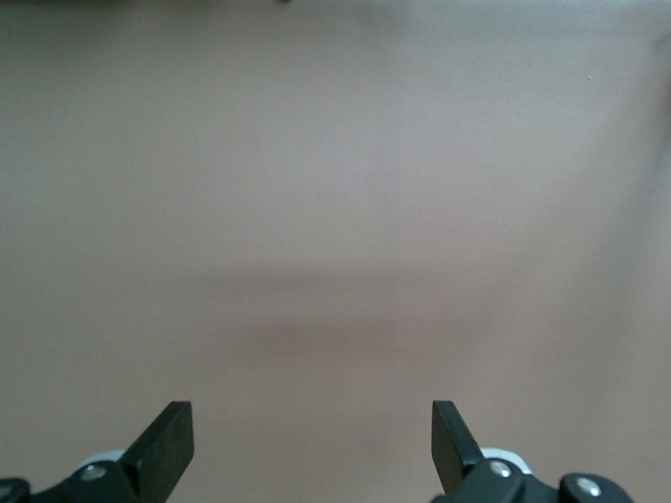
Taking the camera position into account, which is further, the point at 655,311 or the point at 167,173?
the point at 655,311

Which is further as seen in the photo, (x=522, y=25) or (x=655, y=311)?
(x=655, y=311)

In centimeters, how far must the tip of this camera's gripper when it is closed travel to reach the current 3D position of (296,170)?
41.4

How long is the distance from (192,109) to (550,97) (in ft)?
1.548

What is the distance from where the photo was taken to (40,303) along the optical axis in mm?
548

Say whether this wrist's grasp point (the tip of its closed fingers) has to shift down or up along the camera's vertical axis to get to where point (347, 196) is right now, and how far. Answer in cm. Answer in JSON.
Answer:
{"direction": "up", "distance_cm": 14.2}

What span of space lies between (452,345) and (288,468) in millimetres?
297

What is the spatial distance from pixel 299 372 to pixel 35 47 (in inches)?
21.29

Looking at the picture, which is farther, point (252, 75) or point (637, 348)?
point (637, 348)

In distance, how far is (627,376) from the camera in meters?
0.588

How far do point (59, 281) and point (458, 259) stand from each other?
54.4 cm

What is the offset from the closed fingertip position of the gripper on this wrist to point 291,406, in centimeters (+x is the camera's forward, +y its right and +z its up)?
(41.3, -5.6, -15.2)

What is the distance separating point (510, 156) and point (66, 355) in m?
0.666

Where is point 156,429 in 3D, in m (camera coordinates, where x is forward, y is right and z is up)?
(0.127, -0.058, -0.055)

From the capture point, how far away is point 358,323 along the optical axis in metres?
0.566

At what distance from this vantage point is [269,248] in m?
0.549

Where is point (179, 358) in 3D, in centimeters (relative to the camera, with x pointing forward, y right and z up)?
(56.4, -22.2, -14.3)

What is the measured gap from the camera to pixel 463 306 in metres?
0.568

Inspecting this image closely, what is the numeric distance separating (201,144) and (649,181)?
0.608m

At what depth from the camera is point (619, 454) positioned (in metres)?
0.602

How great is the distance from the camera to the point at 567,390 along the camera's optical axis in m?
0.588

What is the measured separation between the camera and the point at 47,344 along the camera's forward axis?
0.555 m

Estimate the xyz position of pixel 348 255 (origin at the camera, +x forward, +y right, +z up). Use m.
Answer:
(0.553, 0.013, 0.001)

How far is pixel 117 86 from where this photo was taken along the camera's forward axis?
0.517 metres

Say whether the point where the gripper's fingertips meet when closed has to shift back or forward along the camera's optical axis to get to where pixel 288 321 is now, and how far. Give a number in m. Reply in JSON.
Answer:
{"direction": "forward", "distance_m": 0.398}
